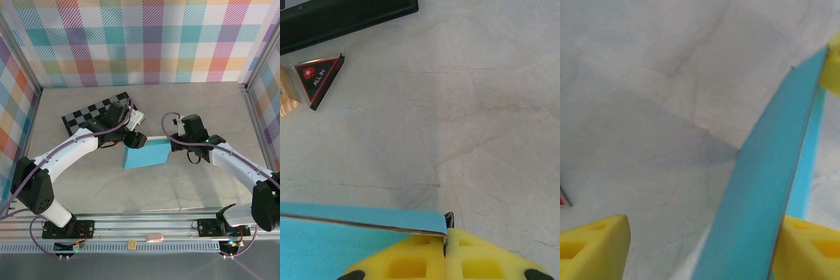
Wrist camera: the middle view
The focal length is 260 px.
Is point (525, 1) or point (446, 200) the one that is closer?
point (446, 200)

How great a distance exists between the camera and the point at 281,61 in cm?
33.3

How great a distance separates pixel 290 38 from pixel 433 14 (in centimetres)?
17.1

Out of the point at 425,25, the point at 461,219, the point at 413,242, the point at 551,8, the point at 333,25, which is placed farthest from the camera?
the point at 333,25

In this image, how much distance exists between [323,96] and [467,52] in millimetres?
164

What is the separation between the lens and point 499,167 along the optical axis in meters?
0.216

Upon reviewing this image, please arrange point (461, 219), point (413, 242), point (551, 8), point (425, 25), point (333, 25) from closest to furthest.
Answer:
1. point (413, 242)
2. point (461, 219)
3. point (551, 8)
4. point (425, 25)
5. point (333, 25)

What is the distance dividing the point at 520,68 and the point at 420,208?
0.157 meters

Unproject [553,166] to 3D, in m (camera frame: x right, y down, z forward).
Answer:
(0.109, 0.022, 0.202)

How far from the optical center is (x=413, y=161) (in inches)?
9.53

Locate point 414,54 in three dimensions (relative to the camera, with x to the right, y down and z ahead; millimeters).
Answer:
(-5, -90, 275)

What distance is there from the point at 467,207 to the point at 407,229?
14.6cm

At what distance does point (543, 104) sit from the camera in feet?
0.717

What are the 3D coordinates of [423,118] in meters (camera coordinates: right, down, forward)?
(0.004, -0.021, 0.251)

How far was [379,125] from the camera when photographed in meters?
0.265

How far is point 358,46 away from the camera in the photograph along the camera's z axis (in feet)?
0.990

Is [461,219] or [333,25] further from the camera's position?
[333,25]

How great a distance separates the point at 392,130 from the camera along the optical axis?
25.8 cm

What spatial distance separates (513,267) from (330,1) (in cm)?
30.0

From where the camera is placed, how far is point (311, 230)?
3.77 inches

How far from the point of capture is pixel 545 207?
196 millimetres

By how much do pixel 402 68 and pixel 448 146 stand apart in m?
0.100

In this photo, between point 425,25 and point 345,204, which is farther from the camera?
point 425,25
